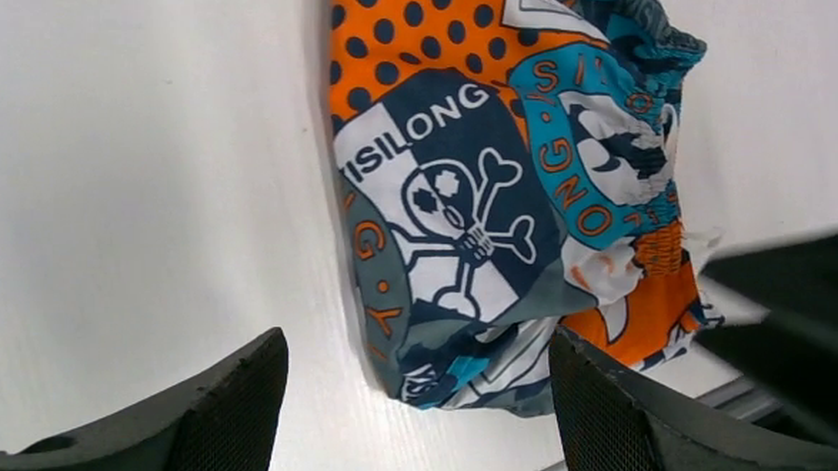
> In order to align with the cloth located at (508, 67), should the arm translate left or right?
right
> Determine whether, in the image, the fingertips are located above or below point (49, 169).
The fingertips appear below point (49, 169) in the image.
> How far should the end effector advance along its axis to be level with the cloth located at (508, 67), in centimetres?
22.6 centimetres along the approach axis.
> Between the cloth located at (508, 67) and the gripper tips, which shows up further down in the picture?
The gripper tips are further down in the picture.
